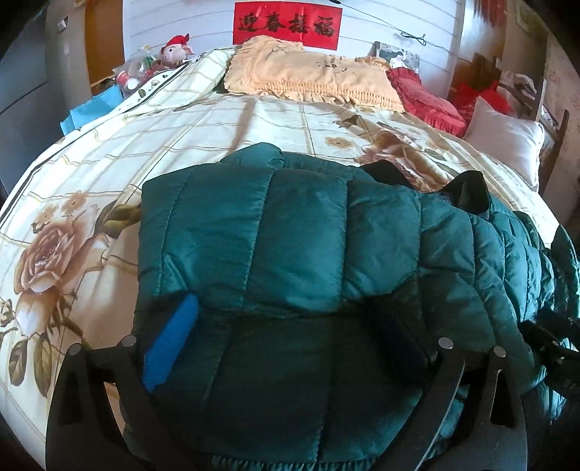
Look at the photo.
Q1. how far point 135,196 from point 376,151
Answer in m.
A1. 0.331 m

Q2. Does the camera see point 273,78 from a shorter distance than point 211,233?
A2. no

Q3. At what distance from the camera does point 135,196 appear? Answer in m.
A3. 0.203 m

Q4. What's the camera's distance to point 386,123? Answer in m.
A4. 0.421 m

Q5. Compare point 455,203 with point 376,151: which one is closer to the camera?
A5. point 455,203

